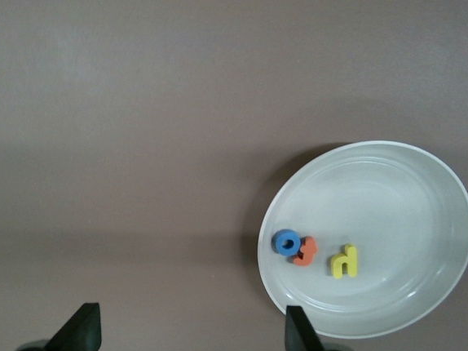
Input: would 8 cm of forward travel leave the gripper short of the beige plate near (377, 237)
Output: Yep
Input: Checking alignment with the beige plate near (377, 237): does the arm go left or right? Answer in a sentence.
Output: In the photo, the beige plate near (377, 237) is found to the right of the gripper.
